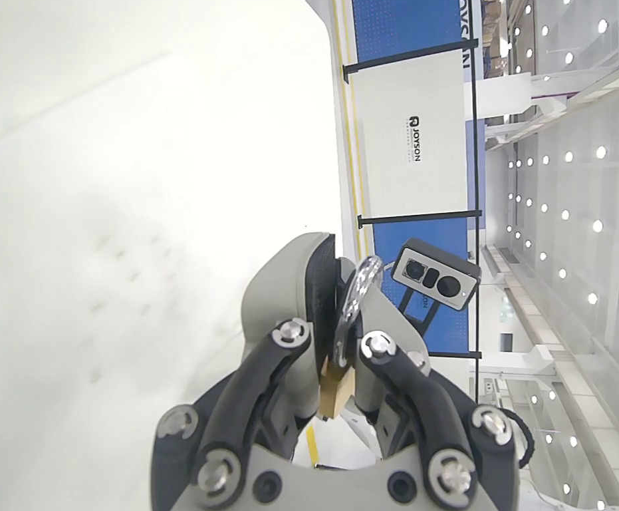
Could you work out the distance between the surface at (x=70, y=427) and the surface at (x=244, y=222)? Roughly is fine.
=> ~21 cm
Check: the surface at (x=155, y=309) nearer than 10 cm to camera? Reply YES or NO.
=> NO
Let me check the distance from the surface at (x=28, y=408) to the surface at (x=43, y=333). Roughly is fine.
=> ~4 cm
